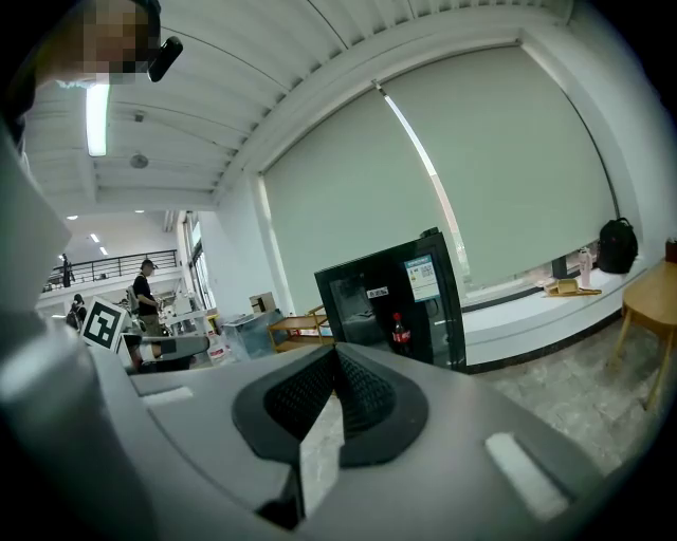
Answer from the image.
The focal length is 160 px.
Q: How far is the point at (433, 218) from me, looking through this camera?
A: 40.9in
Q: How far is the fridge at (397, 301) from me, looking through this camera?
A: 16.1in
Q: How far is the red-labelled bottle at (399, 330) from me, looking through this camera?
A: 16.4in
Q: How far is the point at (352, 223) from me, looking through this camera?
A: 53.1in
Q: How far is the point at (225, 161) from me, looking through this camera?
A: 66.1in
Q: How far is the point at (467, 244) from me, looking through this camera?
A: 37.6in
